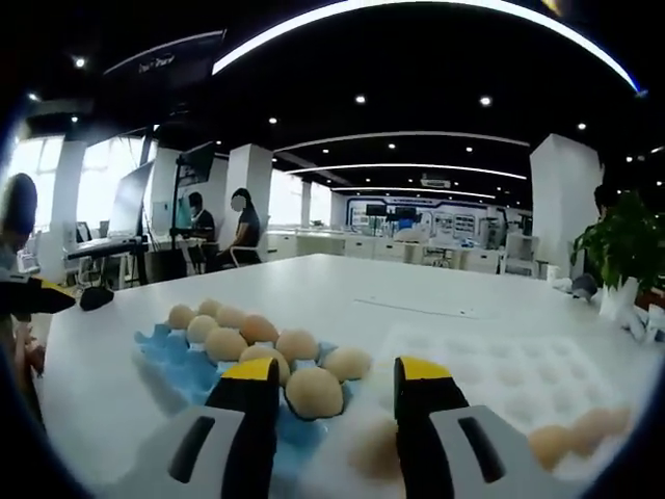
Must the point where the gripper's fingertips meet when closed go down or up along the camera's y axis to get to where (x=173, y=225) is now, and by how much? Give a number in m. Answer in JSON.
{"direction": "up", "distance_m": 0.315}

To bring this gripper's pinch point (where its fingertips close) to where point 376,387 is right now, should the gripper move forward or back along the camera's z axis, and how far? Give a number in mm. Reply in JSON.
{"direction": "forward", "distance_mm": 27}

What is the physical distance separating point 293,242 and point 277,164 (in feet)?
11.083

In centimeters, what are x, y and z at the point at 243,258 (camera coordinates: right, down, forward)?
(-95.9, 0.5, 214.2)

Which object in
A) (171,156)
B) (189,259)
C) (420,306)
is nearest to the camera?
(420,306)

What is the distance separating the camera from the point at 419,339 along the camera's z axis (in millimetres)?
238

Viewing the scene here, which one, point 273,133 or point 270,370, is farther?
point 273,133

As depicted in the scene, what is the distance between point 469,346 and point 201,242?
7.893ft

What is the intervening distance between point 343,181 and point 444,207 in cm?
294.5

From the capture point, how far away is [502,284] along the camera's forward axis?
63.8 cm

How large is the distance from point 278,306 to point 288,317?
2.32 inches

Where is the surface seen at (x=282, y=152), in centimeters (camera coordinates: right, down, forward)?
(-139.9, -273.7, 510.8)

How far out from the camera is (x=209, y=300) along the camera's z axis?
255 mm

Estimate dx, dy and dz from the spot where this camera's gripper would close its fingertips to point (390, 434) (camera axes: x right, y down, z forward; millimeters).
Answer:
(23, 56, -25)

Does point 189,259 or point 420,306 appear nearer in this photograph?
point 420,306

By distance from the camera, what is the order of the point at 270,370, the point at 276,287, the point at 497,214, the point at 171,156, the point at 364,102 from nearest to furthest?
the point at 270,370
the point at 276,287
the point at 364,102
the point at 171,156
the point at 497,214

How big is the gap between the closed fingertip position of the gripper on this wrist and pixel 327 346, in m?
0.088

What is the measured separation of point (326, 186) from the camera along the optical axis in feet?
19.500

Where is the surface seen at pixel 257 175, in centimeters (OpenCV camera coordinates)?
(-170.9, -179.2, 430.6)

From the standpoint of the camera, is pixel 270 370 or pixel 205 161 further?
pixel 205 161

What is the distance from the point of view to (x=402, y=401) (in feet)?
0.227

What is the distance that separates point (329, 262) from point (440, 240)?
8.859ft

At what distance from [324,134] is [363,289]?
429.5 centimetres

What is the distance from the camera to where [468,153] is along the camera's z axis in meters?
3.827

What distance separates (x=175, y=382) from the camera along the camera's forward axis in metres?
0.124

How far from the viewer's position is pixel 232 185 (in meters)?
4.208

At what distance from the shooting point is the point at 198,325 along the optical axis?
0.188 m
